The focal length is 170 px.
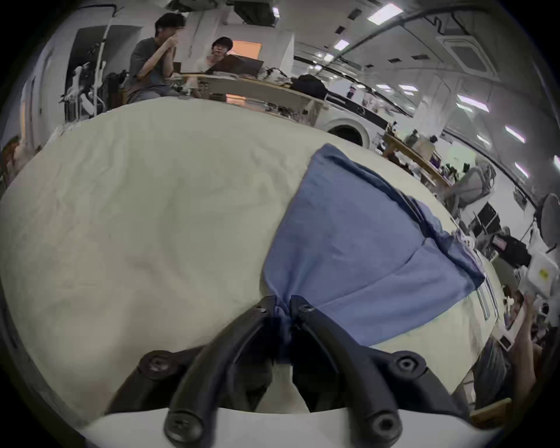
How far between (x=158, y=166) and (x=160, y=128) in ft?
0.624

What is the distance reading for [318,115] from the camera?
106.1cm

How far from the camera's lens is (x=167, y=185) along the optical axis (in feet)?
0.518

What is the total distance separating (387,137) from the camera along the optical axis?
1107 mm

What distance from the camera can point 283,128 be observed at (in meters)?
0.515

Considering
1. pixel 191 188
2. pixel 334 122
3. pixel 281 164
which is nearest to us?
pixel 191 188

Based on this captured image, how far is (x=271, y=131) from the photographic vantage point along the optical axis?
428 mm

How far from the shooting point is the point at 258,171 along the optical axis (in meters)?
0.231

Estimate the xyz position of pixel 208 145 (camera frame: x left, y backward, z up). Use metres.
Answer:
(0.123, -0.246, 0.134)

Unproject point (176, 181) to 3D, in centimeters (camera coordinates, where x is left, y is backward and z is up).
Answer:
(12.2, -16.6, 5.0)

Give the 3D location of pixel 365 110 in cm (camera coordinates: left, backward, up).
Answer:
(-65.7, -98.2, 88.6)

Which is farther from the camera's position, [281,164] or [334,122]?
[334,122]

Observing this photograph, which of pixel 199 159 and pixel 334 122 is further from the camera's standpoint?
pixel 334 122

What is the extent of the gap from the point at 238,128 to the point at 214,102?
57.1cm

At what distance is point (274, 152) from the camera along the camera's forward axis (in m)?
0.302

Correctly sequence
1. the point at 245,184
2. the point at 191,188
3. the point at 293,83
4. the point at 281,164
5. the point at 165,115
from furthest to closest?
the point at 293,83, the point at 165,115, the point at 281,164, the point at 245,184, the point at 191,188

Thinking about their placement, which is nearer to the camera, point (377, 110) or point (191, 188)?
point (191, 188)

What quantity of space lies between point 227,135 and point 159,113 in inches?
12.21

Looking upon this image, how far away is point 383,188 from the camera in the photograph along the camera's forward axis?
331 mm

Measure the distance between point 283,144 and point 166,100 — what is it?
74.4 centimetres

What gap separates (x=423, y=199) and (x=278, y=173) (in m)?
0.679

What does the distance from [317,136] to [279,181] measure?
1.631 feet

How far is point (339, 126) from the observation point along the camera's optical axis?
1110mm
